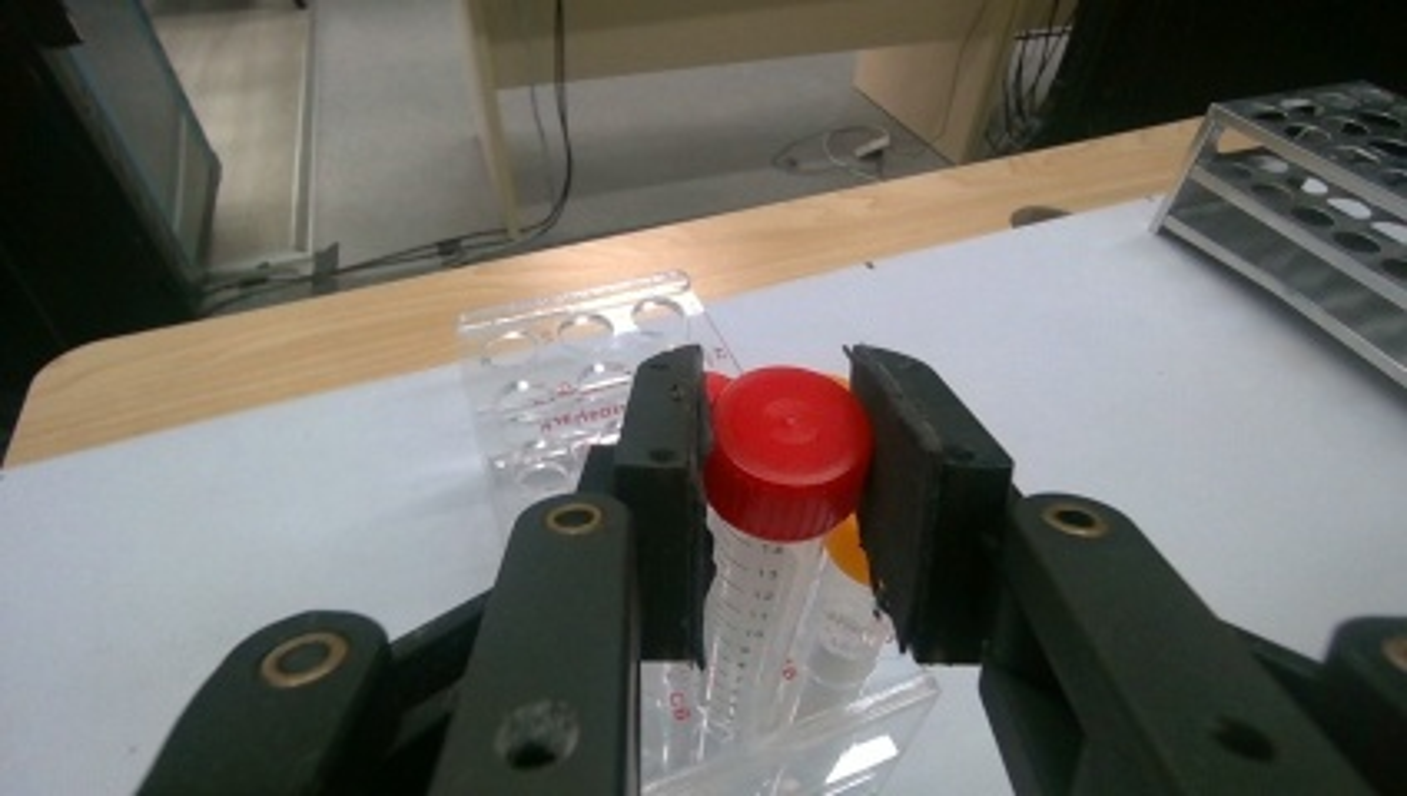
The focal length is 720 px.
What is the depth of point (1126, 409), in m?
0.307
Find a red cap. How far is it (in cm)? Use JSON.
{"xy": [788, 459], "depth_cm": 9.5}
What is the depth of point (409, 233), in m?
1.601
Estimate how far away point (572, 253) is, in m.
0.413
